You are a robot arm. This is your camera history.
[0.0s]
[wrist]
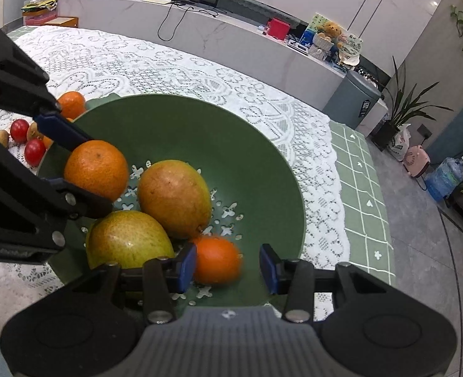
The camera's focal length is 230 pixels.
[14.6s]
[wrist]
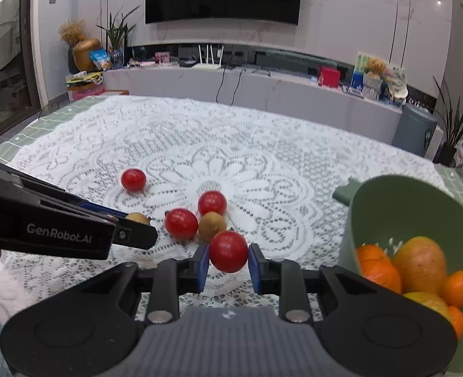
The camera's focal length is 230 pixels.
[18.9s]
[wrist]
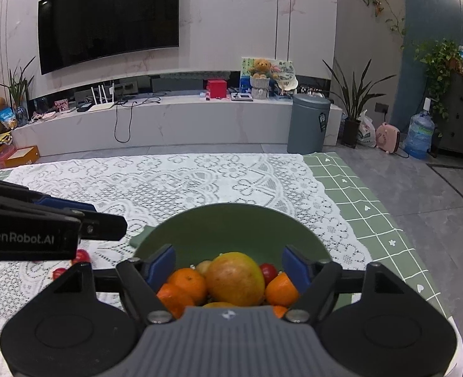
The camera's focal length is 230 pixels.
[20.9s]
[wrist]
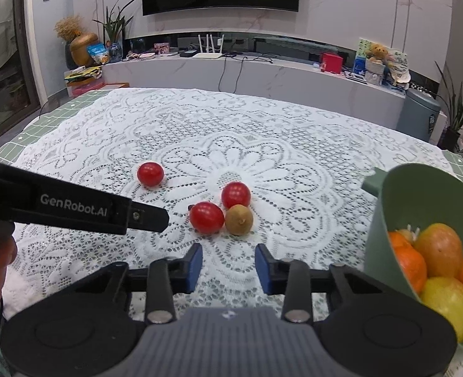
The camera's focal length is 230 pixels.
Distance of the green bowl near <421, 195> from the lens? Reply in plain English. That's 7.4 inches.
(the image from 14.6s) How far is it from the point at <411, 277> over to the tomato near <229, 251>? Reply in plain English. roughly 6.0 inches
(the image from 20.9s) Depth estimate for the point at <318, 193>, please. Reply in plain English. I'd estimate 10.5 inches.
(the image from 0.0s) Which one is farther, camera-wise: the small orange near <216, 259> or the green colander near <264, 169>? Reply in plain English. I think the green colander.
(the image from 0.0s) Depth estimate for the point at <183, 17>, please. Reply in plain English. Roughly 47.5 inches.
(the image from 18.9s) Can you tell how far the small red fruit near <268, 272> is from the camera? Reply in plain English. About 10.3 inches from the camera.
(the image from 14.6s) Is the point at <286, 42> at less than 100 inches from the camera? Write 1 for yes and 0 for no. 1
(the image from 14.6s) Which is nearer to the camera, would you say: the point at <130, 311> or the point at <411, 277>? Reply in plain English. The point at <130, 311>, by the look of it.
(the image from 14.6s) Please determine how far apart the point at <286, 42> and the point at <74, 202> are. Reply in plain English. About 67.9 inches apart.
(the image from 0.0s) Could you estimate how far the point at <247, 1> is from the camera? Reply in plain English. Roughly 50.4 inches.
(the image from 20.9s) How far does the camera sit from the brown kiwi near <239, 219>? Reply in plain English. 8.1 inches or so.
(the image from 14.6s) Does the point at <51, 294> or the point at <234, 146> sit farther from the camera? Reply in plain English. The point at <234, 146> is the more distant one.
